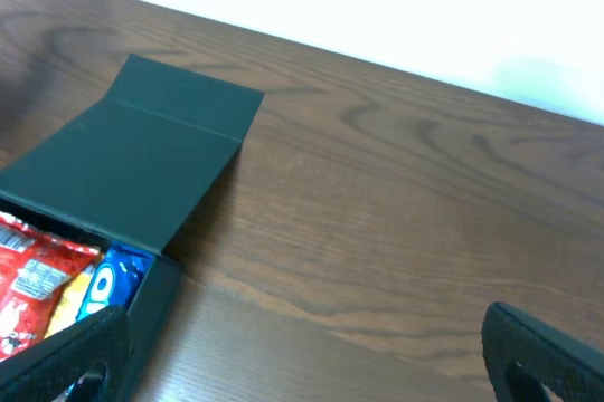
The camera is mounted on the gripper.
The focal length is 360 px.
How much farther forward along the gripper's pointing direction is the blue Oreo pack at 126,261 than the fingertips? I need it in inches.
~8.2 inches
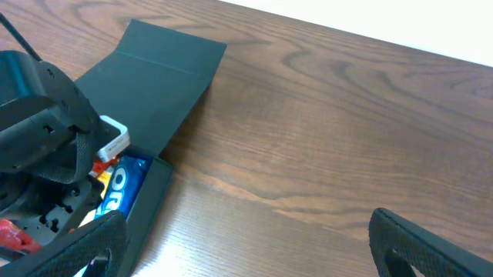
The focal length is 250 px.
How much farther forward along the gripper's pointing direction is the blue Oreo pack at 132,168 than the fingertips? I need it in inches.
~8.4 inches
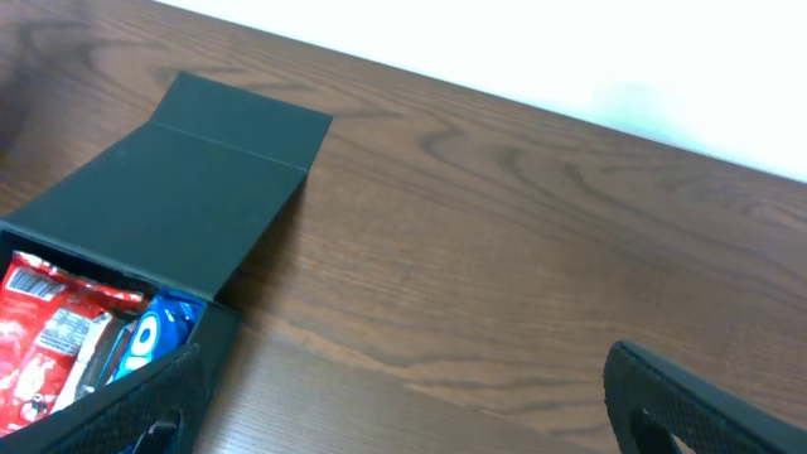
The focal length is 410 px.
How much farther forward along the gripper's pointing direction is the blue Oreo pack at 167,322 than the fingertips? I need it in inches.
~7.4 inches
